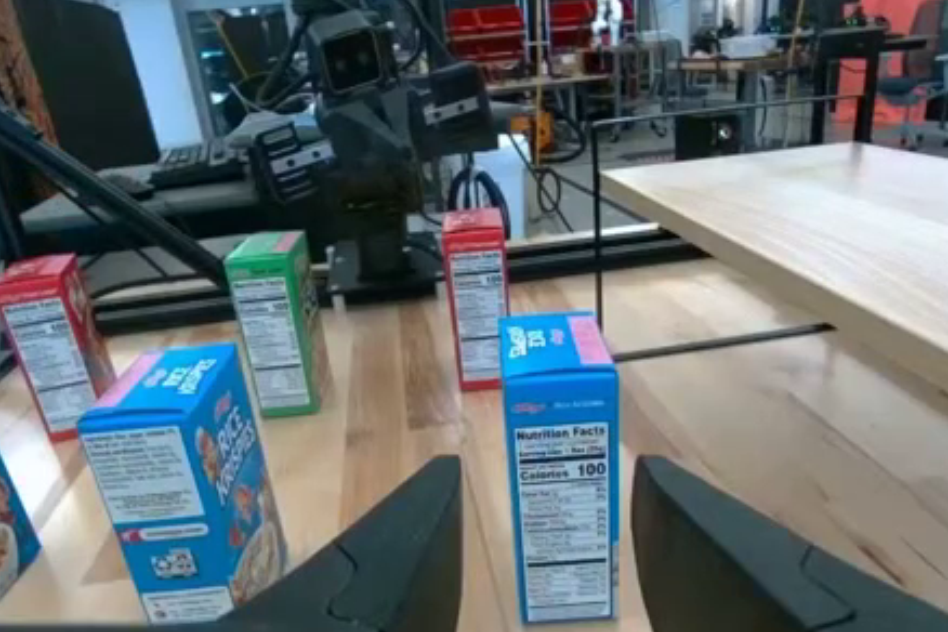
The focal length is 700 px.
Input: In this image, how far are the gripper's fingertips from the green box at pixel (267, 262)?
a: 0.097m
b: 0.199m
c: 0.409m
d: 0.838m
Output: c
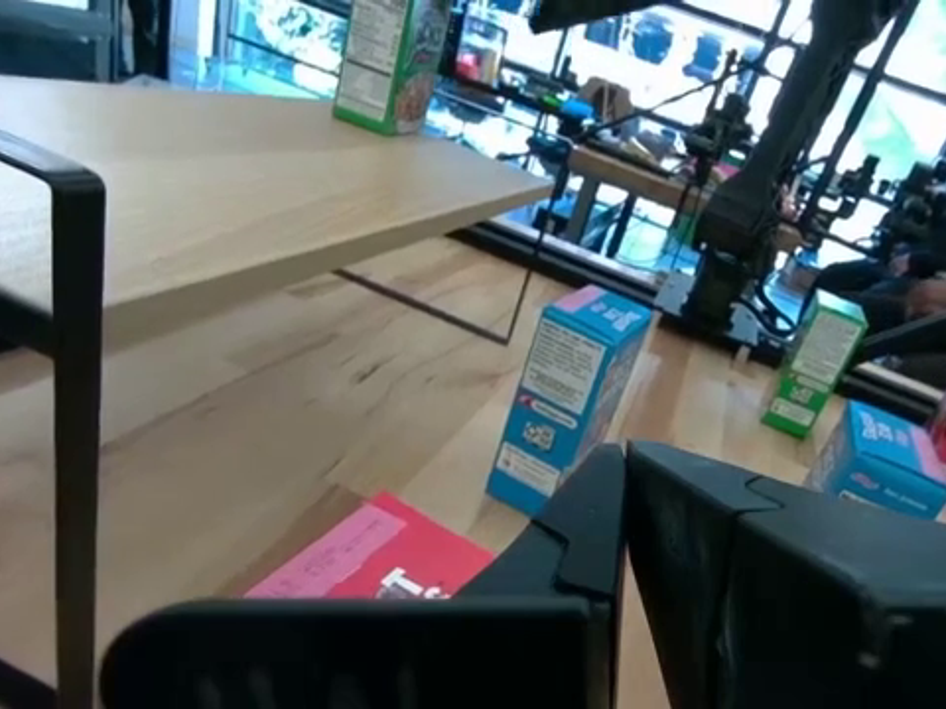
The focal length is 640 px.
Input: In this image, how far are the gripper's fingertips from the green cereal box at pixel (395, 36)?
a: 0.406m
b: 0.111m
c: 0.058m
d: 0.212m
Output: a
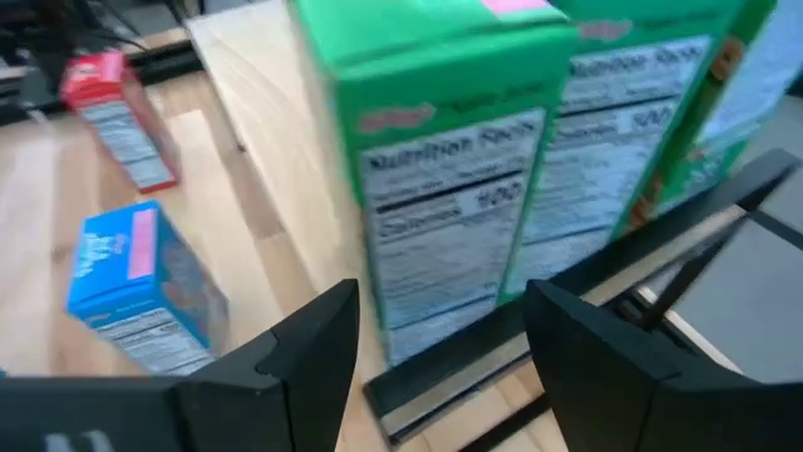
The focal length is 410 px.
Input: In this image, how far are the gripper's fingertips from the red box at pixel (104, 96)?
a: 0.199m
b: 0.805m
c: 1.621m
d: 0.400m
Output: d
